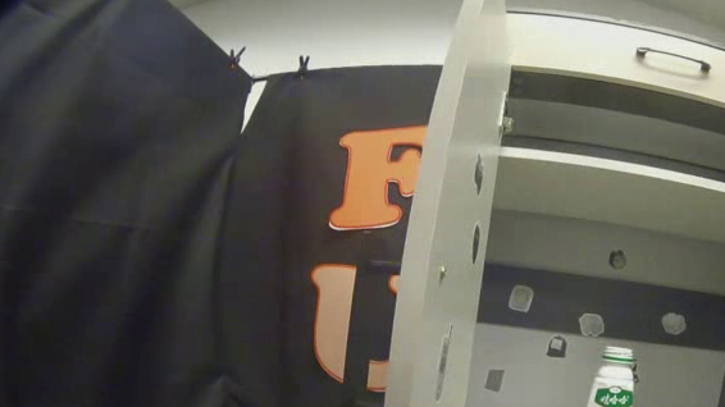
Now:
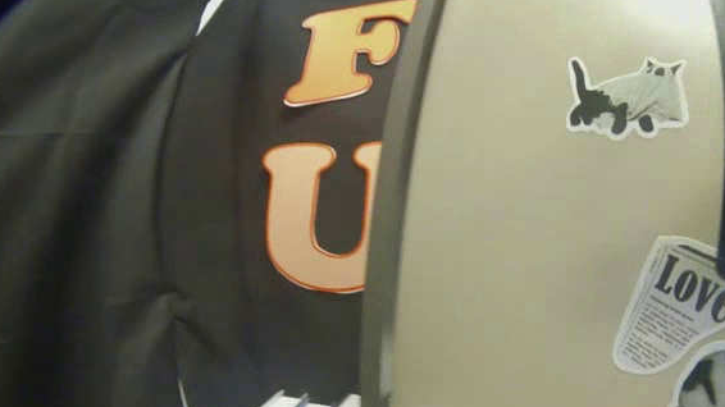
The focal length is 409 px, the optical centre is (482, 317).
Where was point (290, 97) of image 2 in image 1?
[333, 220]
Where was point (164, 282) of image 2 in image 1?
[221, 366]
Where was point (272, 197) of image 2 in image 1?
[319, 310]
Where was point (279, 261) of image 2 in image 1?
[325, 363]
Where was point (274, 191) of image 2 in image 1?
[321, 304]
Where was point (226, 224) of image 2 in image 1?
[276, 323]
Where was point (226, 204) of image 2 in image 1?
[276, 305]
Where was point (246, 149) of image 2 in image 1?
[292, 256]
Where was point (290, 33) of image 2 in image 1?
[326, 144]
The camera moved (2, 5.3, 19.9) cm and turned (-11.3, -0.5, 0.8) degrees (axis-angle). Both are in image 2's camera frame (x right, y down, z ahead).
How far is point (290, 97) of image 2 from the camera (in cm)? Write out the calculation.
In image 1: (333, 220)
Lens distortion: too large to triangulate
Estimated depth ≈ 60.9 cm
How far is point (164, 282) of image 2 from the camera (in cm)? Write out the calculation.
In image 1: (221, 366)
Lens distortion: too large to triangulate
Estimated depth ≈ 62.3 cm
